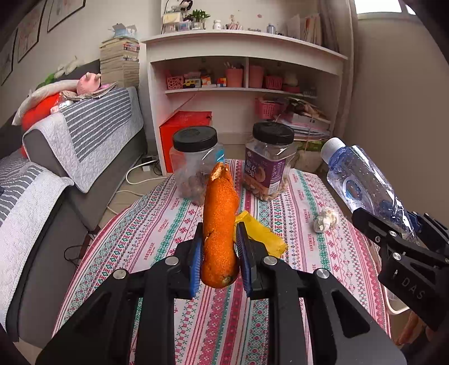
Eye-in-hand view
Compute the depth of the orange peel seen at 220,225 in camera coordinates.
10.0 cm.

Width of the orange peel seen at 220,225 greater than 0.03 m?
No.

